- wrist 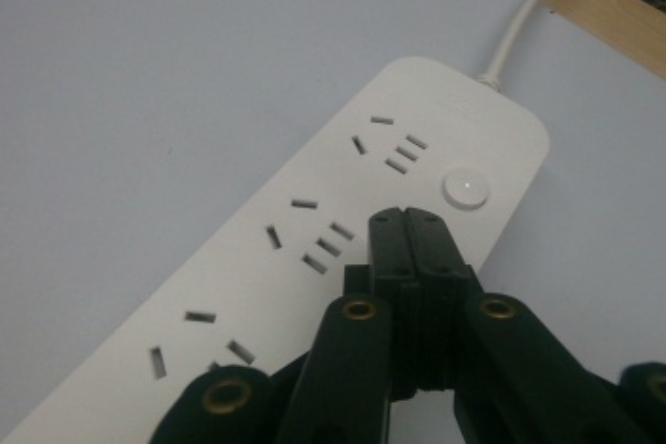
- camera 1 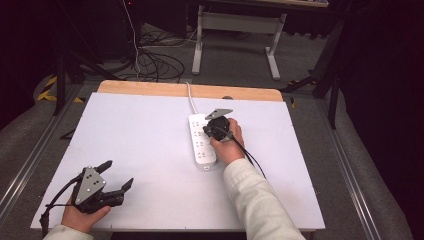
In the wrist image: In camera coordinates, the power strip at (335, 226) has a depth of 11.9 cm.
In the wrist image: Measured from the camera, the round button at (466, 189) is 12.8 cm away.
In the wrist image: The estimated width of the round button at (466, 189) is 1.4 cm.
